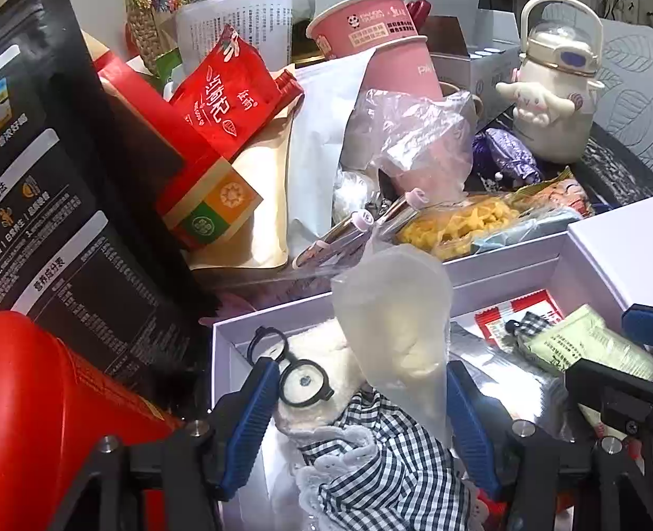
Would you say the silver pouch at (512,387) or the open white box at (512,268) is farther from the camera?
open white box
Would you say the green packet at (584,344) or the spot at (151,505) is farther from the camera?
green packet at (584,344)
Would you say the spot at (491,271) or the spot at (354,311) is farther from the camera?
spot at (491,271)
